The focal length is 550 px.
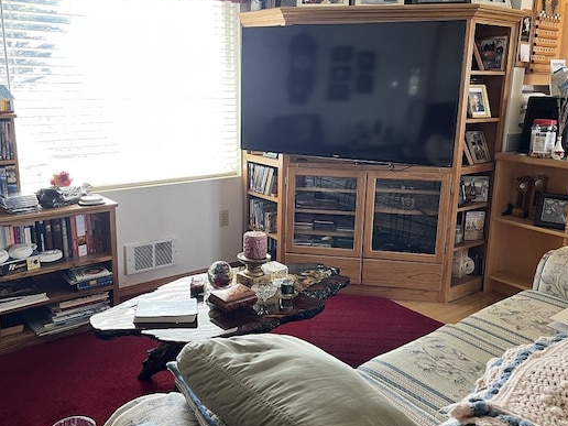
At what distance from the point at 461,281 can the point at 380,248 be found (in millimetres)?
593

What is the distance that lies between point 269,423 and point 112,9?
284 centimetres

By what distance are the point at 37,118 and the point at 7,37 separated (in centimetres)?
45

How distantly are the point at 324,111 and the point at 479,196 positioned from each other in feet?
3.79

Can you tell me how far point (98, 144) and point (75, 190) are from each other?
43 cm

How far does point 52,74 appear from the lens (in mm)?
3013

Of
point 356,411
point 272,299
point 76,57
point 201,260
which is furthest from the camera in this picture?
point 201,260

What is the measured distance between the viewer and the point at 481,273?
3.70 metres

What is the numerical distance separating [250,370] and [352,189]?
2432 mm

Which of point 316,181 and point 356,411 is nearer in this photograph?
point 356,411

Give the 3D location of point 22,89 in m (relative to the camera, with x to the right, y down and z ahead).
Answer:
(-1.43, -0.68, 2.93)

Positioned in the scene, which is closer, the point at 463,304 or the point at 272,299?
the point at 272,299

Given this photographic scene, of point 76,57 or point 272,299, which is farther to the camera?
point 76,57

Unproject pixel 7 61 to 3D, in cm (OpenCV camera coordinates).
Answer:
(-148, -81, 284)

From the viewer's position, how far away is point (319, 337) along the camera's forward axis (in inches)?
118

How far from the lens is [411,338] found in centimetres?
300

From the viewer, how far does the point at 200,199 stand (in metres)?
3.75

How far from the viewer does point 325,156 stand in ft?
11.2

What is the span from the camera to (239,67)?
150 inches

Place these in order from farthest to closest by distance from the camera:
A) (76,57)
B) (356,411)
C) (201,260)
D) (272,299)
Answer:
(201,260) → (76,57) → (272,299) → (356,411)

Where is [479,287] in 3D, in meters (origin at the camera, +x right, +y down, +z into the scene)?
(1.30, 0.50, 3.69)

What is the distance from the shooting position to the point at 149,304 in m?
2.21

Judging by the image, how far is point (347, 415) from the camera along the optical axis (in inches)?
41.3
